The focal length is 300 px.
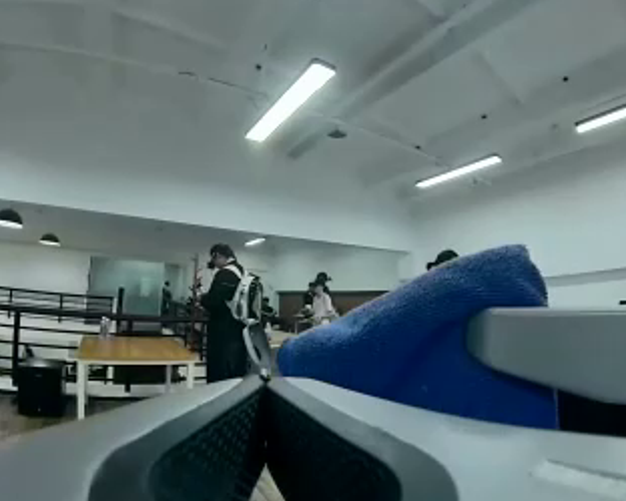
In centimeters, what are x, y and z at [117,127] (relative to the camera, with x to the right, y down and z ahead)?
(-231.2, -148.4, 296.4)

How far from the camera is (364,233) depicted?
511.5 centimetres

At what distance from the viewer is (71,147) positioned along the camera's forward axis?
263.8 centimetres

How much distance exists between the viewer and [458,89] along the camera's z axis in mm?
2930

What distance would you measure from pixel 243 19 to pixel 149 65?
98.5cm

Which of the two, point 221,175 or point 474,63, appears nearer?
point 474,63

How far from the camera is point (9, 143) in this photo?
2.194 m

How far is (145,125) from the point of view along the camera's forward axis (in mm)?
3175

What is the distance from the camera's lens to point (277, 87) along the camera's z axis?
3.047 meters

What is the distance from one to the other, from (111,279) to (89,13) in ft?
14.866

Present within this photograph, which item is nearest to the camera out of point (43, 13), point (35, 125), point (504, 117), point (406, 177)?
point (43, 13)

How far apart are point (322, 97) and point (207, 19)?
153.2 cm

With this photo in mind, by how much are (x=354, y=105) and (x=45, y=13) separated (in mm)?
3268

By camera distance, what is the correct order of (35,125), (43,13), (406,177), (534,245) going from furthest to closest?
(406,177) → (534,245) → (35,125) → (43,13)

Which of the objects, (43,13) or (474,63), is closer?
(43,13)

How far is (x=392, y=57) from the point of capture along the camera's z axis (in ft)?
8.545

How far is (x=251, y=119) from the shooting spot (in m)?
3.577

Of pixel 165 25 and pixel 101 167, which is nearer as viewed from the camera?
pixel 165 25

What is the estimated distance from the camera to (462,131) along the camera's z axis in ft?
12.173

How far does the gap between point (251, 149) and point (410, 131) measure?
2.165 m

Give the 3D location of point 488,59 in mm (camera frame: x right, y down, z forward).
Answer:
(1724, -1758, 2414)

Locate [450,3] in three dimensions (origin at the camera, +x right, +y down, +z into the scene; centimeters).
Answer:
(118.0, -193.9, 193.0)

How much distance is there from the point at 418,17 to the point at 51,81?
3878mm
